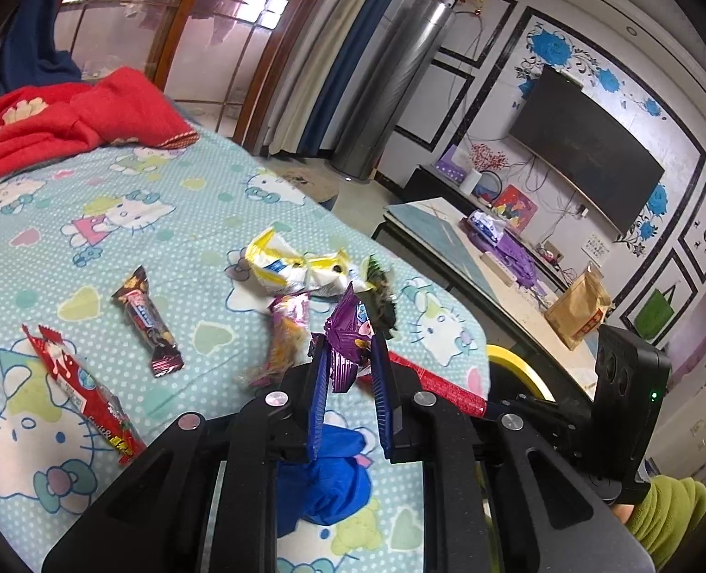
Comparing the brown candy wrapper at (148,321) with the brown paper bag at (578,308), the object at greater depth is the brown paper bag.
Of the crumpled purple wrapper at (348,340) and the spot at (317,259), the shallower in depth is the crumpled purple wrapper at (348,340).
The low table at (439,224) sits 1.05 meters from the camera.
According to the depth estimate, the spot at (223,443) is 0.06 meters from the camera.
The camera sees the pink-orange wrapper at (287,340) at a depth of 0.18 meters.
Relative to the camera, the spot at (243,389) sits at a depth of 0.16 meters.
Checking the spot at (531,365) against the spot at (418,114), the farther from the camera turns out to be the spot at (418,114).
